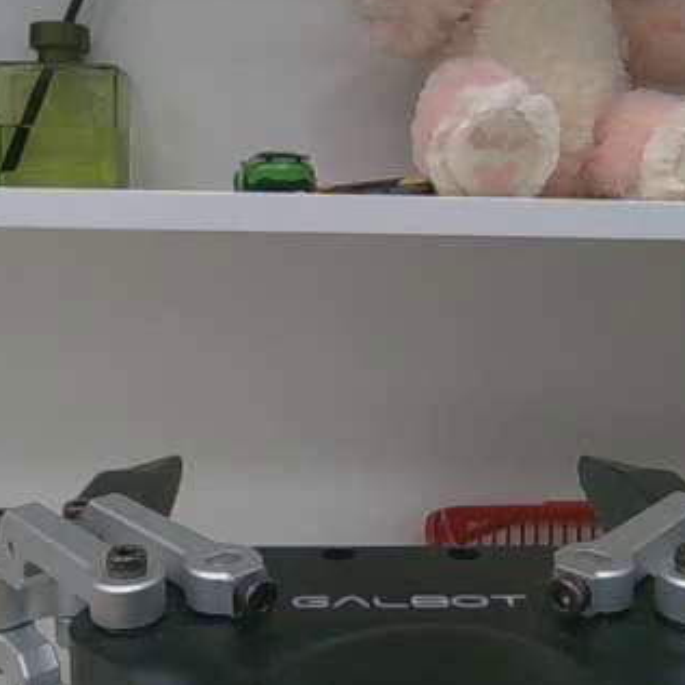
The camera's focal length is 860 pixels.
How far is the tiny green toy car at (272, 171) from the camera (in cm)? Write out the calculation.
Actual size ≈ 4.3 cm
Opposite edges: (236, 171), (314, 171)
Apparent size = 314 − 236 = 78 px
Distance from the camera = focal length × actual size / apparent size = 860 × 4.3 / 78 = 47.4 cm
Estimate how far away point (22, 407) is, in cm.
62.9
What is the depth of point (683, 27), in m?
0.529
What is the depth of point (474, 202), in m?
0.391
